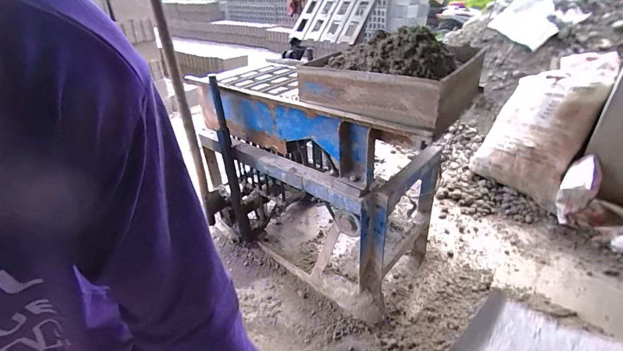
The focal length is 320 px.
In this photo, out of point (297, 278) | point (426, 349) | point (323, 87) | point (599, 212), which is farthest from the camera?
point (599, 212)

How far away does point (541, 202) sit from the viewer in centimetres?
181.1

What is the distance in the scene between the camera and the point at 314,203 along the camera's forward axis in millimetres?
1880

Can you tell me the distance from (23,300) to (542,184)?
7.197ft

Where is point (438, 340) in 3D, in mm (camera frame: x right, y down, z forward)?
(465, 605, 1164)

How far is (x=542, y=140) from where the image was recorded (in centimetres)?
183.3

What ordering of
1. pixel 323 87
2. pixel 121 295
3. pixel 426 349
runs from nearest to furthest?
1. pixel 121 295
2. pixel 323 87
3. pixel 426 349

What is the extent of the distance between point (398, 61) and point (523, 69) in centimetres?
209.1

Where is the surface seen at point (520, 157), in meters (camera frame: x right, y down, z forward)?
(1.214, -0.106, 1.837)

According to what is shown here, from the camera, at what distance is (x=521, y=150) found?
5.991 ft

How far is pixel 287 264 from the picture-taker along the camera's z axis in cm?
150.3

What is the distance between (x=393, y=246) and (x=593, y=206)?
50.26 inches

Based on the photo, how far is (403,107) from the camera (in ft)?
2.731

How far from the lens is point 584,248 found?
1567 millimetres

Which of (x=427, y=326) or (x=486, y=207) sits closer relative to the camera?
(x=427, y=326)

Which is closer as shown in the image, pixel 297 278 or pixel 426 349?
pixel 426 349

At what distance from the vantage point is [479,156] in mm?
2084

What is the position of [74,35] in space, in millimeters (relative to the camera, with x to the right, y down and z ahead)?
(-100, -59, 134)

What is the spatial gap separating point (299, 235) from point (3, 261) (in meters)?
1.595

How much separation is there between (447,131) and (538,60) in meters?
0.819

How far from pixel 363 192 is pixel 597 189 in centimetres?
152.5

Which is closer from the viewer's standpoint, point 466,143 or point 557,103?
point 557,103

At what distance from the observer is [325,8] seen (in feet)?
5.283
